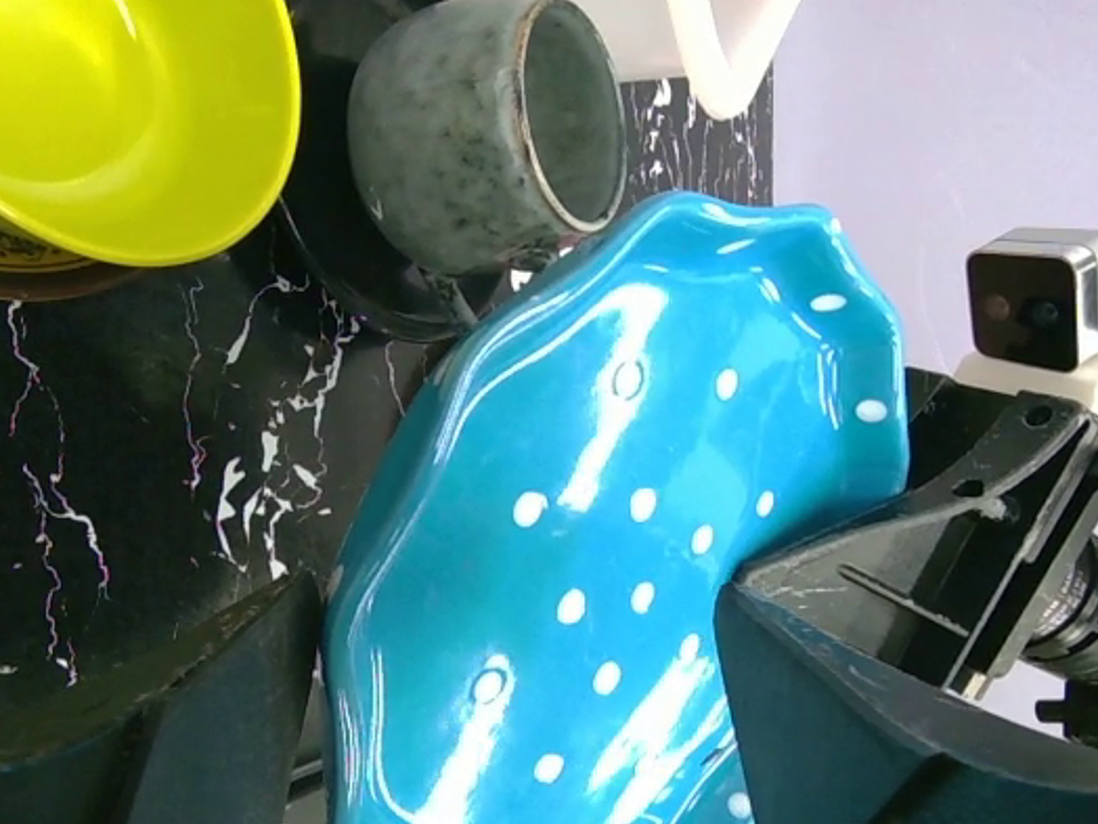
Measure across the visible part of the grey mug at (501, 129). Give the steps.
True size ≈ 10.8 cm
Edges: (351, 171), (619, 97)
Size in pixels = √((619 − 351)² + (171 − 97)²) = 278 px
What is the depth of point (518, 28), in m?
0.259
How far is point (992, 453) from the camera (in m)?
0.246
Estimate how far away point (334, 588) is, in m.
0.143
